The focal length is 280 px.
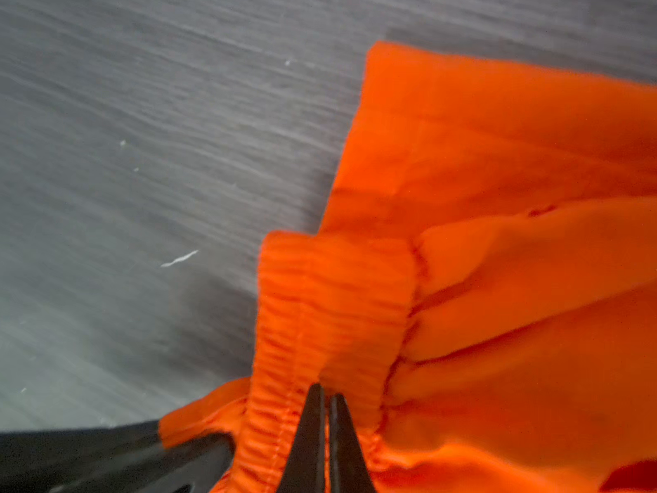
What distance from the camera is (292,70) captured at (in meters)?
0.105

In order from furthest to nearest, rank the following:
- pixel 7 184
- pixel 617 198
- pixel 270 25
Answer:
pixel 7 184 → pixel 270 25 → pixel 617 198

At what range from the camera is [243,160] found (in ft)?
0.382

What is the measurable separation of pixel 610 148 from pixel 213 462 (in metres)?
0.165

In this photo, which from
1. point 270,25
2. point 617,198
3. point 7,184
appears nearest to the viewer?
point 617,198

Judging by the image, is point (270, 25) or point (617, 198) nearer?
point (617, 198)

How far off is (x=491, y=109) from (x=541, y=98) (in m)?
0.014

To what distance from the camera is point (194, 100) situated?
0.118 m

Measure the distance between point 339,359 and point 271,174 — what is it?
0.072 meters

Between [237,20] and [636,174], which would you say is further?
[237,20]

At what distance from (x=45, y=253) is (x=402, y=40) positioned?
7.89 inches

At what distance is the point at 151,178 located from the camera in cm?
13.0

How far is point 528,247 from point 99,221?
184 millimetres

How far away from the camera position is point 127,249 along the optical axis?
0.140 meters

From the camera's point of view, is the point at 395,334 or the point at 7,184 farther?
the point at 7,184

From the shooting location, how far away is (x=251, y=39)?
0.108m

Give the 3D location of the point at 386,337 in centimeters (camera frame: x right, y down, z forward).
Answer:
(1.9, 2.8, 9.0)

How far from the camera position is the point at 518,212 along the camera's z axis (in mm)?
85

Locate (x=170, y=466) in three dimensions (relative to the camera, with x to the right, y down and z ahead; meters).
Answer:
(-0.055, 0.072, 0.098)

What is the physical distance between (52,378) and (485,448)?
0.234 metres

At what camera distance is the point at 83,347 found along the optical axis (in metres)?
0.160

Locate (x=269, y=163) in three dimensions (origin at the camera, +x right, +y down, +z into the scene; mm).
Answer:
(-24, -32, 114)

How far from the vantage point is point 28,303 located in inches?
6.53
